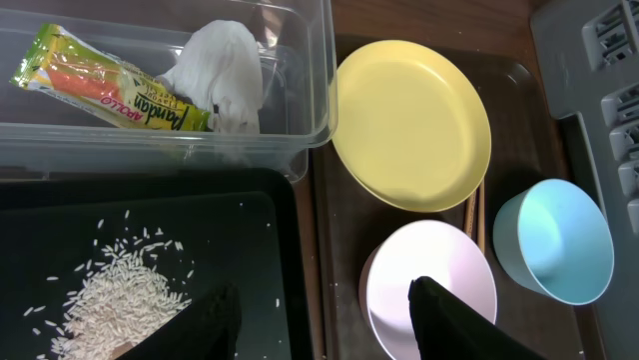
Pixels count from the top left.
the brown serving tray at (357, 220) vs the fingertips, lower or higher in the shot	higher
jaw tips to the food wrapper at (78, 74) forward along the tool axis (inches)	7.1
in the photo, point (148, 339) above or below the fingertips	below
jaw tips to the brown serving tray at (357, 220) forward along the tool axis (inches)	7.3
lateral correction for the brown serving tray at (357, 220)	right
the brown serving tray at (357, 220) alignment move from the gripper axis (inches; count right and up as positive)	(1.3, -3.7)
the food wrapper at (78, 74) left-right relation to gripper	left
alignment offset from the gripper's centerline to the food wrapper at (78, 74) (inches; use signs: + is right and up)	(-7.2, 1.5)
